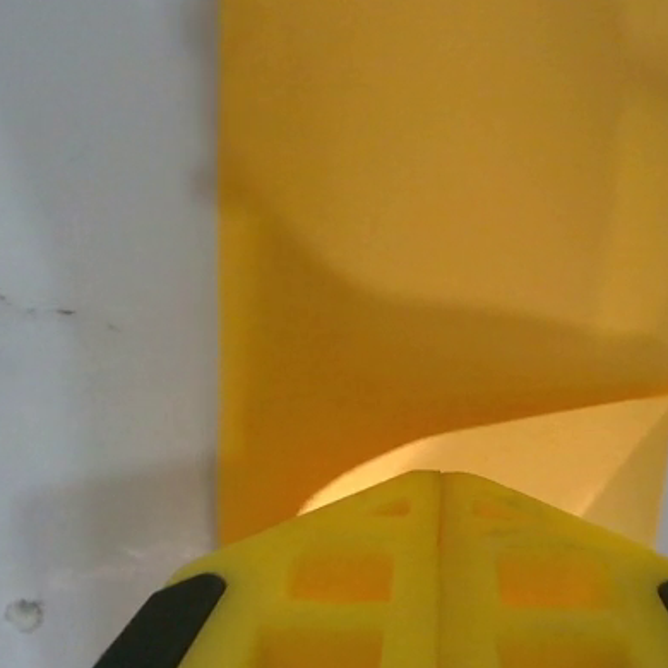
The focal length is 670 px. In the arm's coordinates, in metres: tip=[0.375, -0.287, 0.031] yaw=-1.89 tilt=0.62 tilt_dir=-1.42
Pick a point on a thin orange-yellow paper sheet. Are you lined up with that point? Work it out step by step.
Thin orange-yellow paper sheet: at (477, 84)
Spot straight below the gripper: (382, 456)
Gap right in the image ≈ 0.017 m
Gap up in the image ≈ 0.058 m
Image right, in the arm's axes = (cos(yaw), sin(yaw)) = (cos(-1.89), sin(-1.89)) = (-0.314, -0.949)
Image up, in the arm's axes = (-sin(yaw), cos(yaw)) = (0.949, -0.314)
Move = gap right * image right + gap up * image up = 0.017 * (-0.314, -0.949) + 0.058 * (0.949, -0.314) = (0.050, -0.034) m
Goal = tip + move = (0.375, -0.287) + (0.050, -0.034) = (0.425, -0.321) m
Distance to move = sqrt(0.050^2 + (-0.034)^2) = 0.060 m
Lined up (within 0.02 m)? 0.060 >= 0.02, so no
